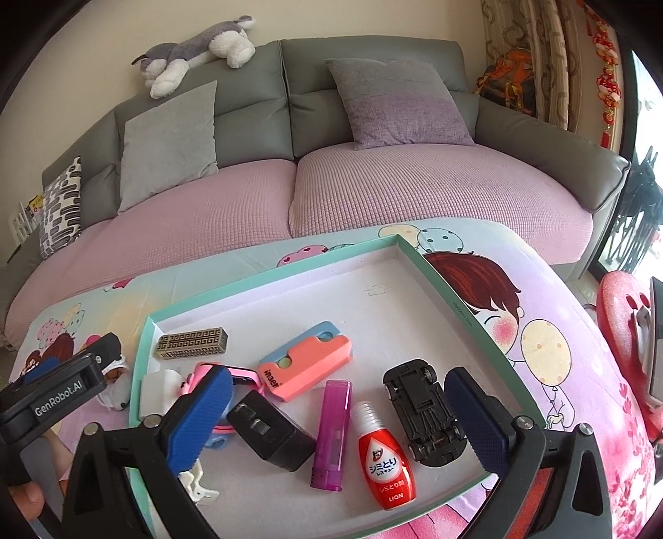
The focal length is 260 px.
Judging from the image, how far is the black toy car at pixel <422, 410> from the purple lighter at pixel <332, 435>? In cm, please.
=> around 6.0cm
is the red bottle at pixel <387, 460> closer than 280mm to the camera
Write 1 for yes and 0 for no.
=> 1
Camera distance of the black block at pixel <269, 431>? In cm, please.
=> around 11.7cm
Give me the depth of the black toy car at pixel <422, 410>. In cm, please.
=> around 13.8cm
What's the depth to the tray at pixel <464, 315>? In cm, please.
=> around 18.8cm
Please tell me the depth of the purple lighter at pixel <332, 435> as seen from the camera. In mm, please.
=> around 148mm
